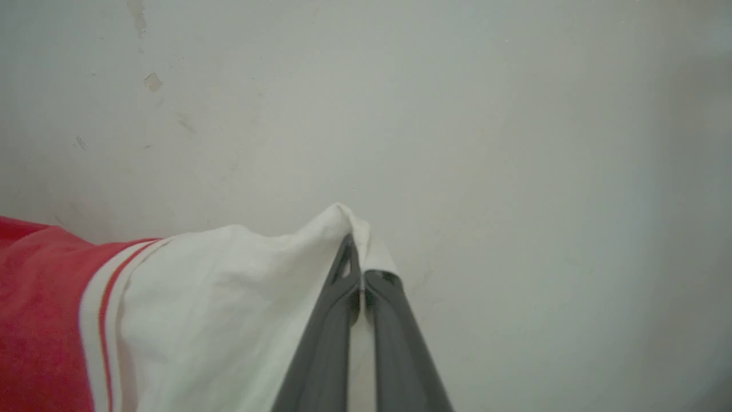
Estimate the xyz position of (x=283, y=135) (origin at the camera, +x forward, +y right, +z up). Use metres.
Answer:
(0.287, -0.080, 0.071)

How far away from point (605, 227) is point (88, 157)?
1.886ft

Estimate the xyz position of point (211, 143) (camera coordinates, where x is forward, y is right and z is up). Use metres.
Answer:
(0.281, -0.151, 0.062)

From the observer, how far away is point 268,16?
10.20 inches

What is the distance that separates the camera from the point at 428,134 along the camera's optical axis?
0.295 meters

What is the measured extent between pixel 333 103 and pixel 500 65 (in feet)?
0.573

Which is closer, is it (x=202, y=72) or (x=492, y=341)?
(x=202, y=72)

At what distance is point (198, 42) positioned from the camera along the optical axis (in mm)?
260

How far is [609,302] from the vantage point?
35.8 centimetres

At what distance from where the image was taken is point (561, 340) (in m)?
0.365

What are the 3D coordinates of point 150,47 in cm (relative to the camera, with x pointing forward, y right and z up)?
(25.7, -19.8, 14.9)

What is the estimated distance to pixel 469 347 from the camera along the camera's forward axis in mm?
358

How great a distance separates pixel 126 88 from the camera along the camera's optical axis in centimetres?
26.1

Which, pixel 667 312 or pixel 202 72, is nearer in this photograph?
pixel 202 72

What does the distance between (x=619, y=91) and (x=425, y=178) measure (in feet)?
0.714

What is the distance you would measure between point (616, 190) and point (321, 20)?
0.376 metres

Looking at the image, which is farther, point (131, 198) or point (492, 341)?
point (492, 341)

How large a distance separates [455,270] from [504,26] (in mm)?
262

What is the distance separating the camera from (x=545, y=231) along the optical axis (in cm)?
32.8

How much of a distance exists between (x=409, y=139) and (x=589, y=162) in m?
0.209

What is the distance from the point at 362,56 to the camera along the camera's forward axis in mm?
274
